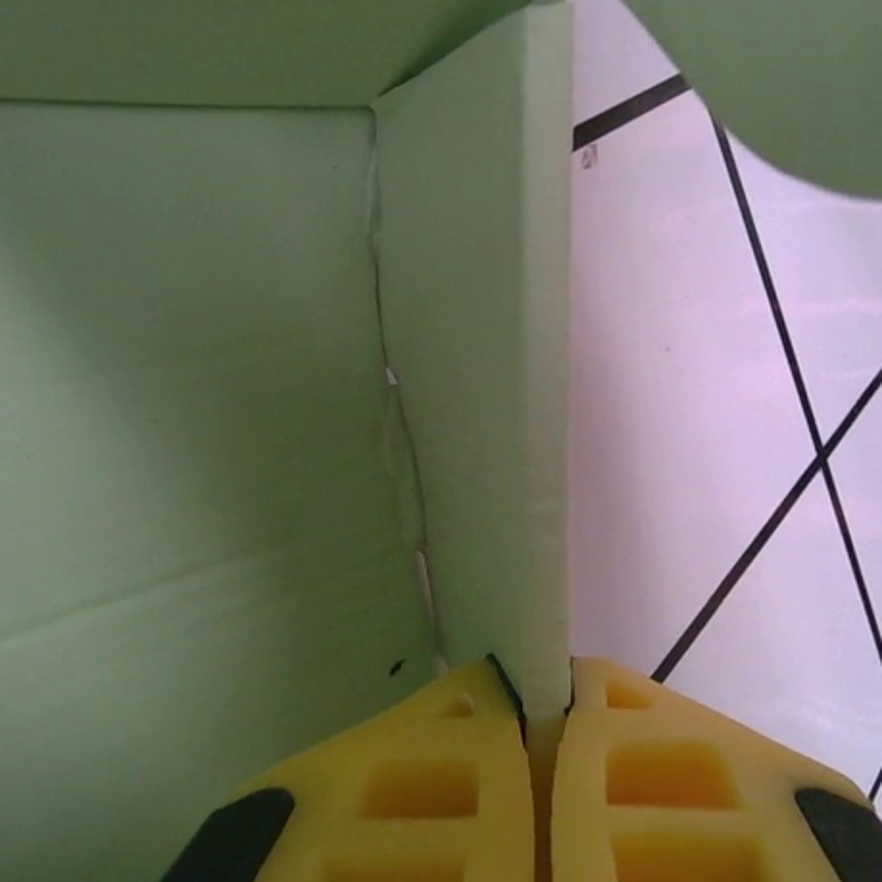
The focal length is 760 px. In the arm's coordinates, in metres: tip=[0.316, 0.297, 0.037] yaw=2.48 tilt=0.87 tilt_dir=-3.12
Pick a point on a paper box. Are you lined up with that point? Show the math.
Paper box: at (239, 210)
Spot straight below the gripper: (414, 667)
Gap right in the picture ≈ -0.028 m
Gap up in the picture ≈ 0.063 m
Picture right, in the arm's axes = (cos(yaw), sin(yaw)) = (cos(2.48), sin(2.48)) = (-0.789, 0.614)
Picture up, in the arm's axes = (-sin(yaw), cos(yaw)) = (-0.614, -0.789)
Move = gap right × picture right + gap up × picture up = -0.028 × (-0.789, 0.614) + 0.063 × (-0.614, -0.789) = (-0.017, -0.067) m
Goal = tip + move = (0.316, 0.297) + (-0.017, -0.067) = (0.299, 0.230) m
Distance to move = √((-0.017)² + (-0.067)²) = 0.069 m
Lined up (within 0.02 m)? 0.069 ≥ 0.02, so no
